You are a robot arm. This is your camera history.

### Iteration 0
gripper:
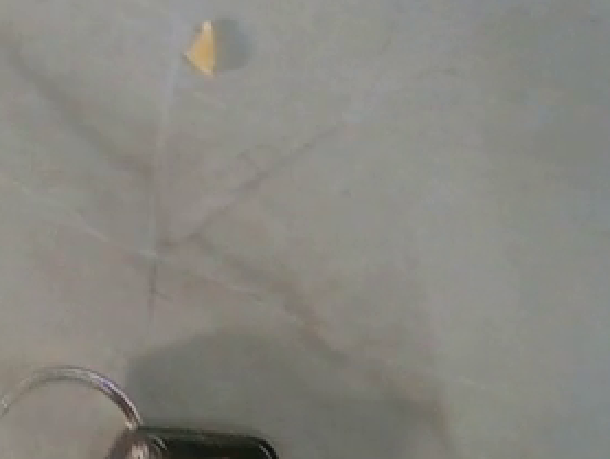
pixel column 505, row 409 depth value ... 4.7 inches

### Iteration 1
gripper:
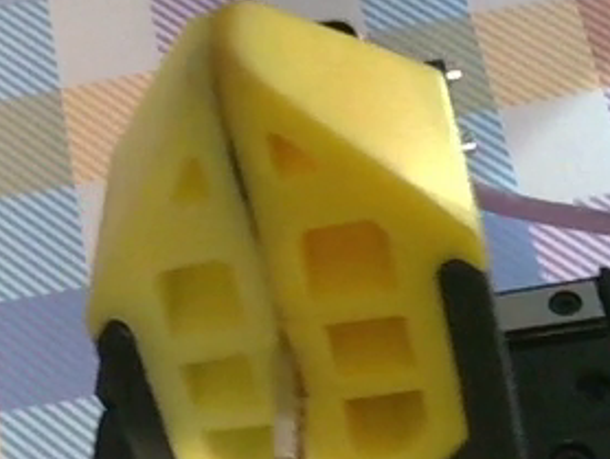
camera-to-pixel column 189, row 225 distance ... 4.0 inches
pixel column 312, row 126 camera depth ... 3.7 inches
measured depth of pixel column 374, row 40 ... 29.9 inches
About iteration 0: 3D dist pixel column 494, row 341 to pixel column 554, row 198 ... 0.8 inches

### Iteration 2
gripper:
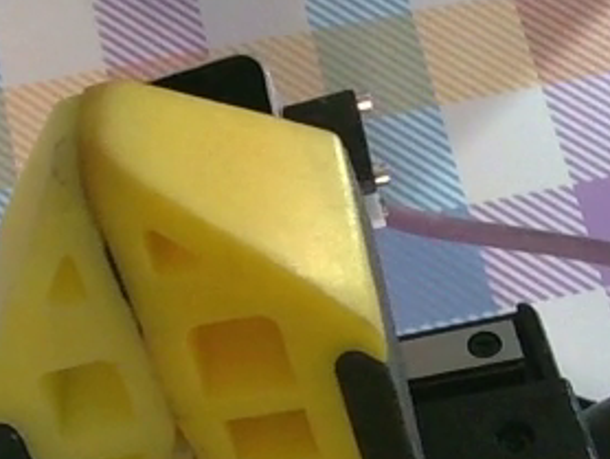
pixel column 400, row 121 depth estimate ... 29.2 inches
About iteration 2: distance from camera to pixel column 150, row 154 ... 3.4 inches
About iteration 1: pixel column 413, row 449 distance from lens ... 4.4 inches
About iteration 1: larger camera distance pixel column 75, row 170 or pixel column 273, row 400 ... pixel column 75, row 170
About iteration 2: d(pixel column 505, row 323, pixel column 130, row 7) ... 25.0 inches
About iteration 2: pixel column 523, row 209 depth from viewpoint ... 28.8 inches
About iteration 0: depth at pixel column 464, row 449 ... 4.6 inches
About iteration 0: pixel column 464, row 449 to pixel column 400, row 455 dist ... 0.3 inches
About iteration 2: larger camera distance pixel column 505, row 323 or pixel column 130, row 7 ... pixel column 130, row 7
